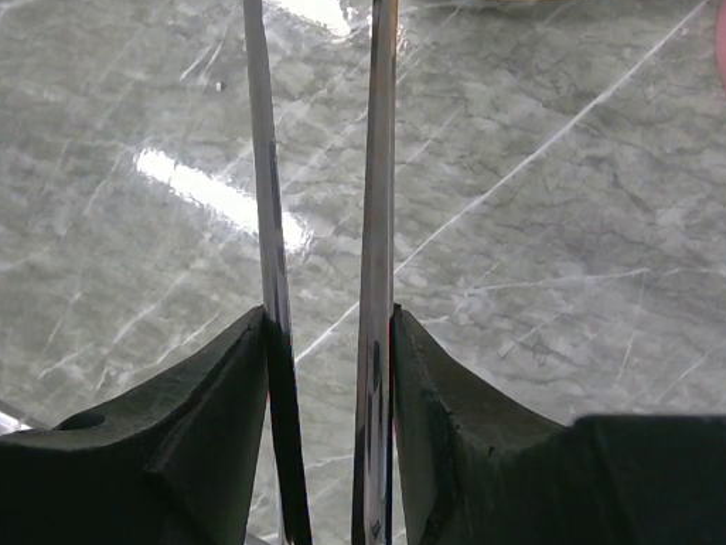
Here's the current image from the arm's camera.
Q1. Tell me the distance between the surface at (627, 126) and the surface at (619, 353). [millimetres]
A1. 119mm.

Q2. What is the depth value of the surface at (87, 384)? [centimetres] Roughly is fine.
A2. 36cm.

